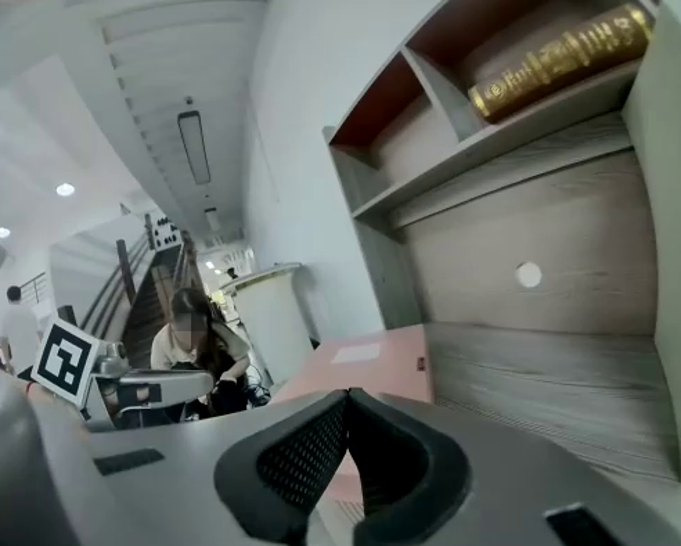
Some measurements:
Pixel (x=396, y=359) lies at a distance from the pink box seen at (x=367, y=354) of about 0.065 m.
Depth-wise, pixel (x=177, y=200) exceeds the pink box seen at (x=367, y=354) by 2.483 m.
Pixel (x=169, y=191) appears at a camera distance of 2.517 m.
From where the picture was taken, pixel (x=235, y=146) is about 2.375 m away.
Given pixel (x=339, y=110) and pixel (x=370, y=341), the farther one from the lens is pixel (x=339, y=110).
